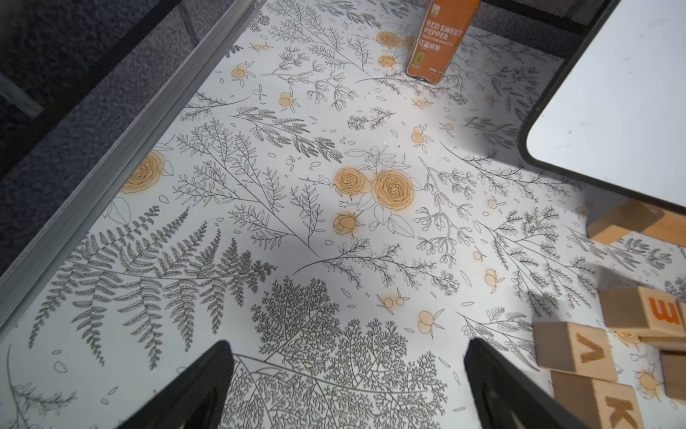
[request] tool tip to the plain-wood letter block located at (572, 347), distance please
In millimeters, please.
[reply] ~165 mm
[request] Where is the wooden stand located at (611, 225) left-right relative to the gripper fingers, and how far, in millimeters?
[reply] right by 236 mm
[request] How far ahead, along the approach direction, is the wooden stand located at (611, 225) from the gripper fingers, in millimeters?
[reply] ~124 mm
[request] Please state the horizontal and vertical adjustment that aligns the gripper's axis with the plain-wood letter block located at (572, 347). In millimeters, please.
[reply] right by 149 mm and down by 58 mm
